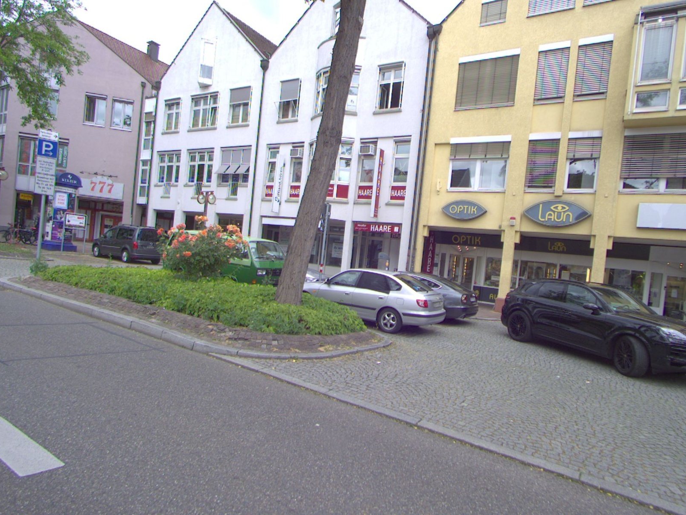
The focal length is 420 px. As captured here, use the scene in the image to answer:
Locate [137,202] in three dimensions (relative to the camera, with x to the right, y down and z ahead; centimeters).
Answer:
(-1547, -396, 3328)

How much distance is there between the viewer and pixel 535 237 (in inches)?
703

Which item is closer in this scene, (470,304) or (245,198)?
(470,304)

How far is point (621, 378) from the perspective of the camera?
7765mm

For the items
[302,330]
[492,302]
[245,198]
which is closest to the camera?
[302,330]

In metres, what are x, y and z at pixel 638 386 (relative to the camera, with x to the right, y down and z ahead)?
(5.39, 2.27, 7.32)

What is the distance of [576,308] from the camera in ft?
30.1

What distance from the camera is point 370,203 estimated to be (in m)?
20.2

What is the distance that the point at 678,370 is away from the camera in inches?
291

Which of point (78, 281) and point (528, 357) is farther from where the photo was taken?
point (78, 281)

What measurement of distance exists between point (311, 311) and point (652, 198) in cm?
1304

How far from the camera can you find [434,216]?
60.3 ft

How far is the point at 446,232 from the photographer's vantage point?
20.6 meters

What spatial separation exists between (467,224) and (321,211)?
10.9m

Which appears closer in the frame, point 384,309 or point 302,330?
point 302,330

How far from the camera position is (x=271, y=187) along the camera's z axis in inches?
952

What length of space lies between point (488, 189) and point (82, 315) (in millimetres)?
14537

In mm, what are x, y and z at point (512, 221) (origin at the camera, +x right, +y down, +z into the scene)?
(6689, -1368, 16278)

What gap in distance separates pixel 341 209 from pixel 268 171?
5.94m

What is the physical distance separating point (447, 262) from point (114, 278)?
14887mm

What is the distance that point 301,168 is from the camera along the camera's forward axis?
23084mm

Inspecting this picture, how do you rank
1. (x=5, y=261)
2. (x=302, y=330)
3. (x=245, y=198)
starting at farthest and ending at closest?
(x=245, y=198) > (x=5, y=261) > (x=302, y=330)

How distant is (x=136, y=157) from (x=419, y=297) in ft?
99.8
